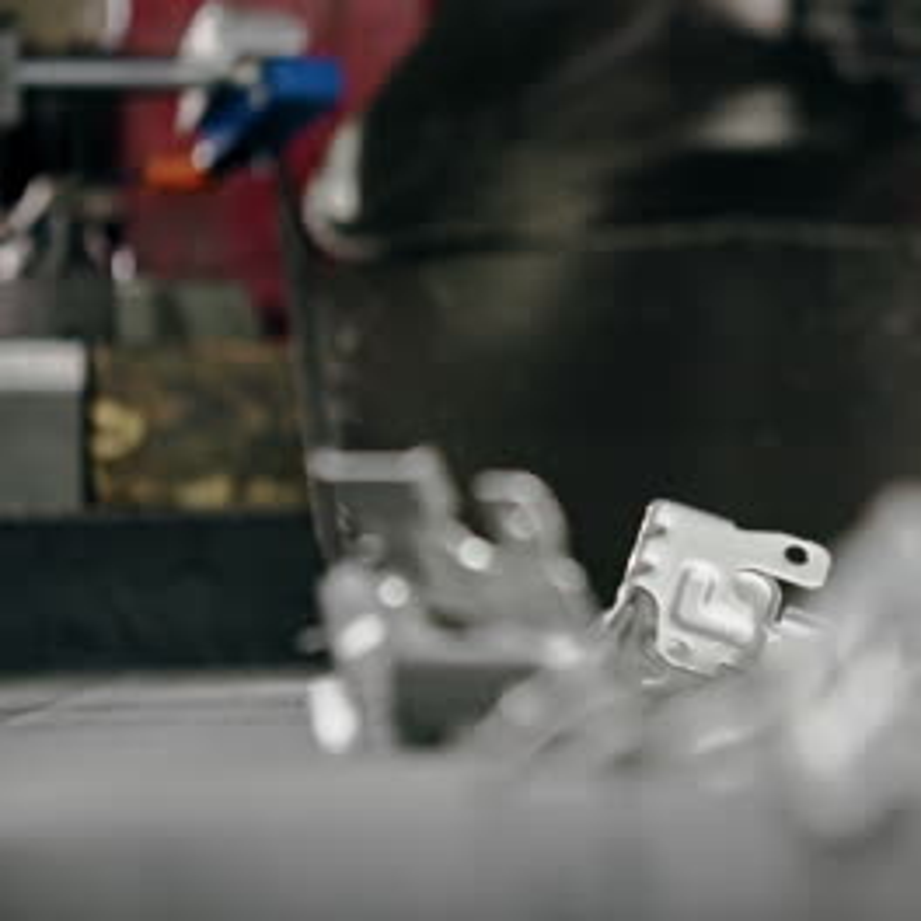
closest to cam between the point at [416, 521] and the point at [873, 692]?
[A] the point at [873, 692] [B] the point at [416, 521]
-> [A] the point at [873, 692]
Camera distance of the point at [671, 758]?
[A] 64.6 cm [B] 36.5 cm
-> [A] 64.6 cm
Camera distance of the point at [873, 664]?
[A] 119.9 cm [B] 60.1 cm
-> [B] 60.1 cm
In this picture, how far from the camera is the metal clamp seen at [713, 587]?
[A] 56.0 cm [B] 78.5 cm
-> [B] 78.5 cm
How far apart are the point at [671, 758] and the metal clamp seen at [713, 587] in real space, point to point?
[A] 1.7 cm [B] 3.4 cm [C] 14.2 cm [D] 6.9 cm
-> [C] 14.2 cm
